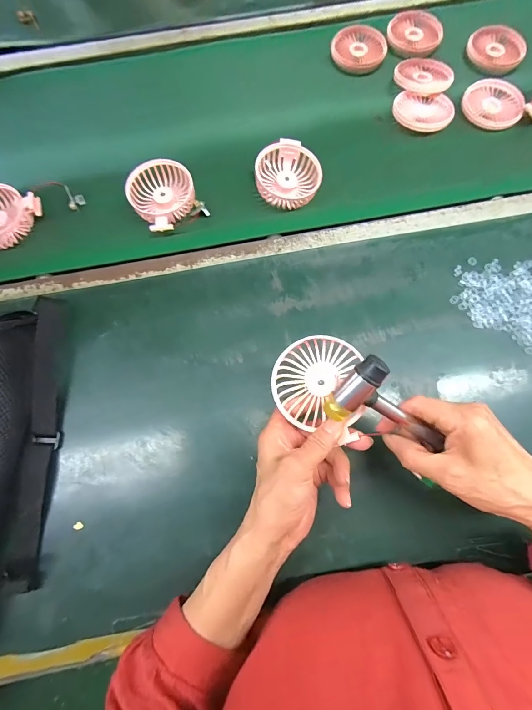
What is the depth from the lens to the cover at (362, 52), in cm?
53.2
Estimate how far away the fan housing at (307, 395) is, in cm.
31.6
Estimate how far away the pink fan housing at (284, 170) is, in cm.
46.2
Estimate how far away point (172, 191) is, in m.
0.442
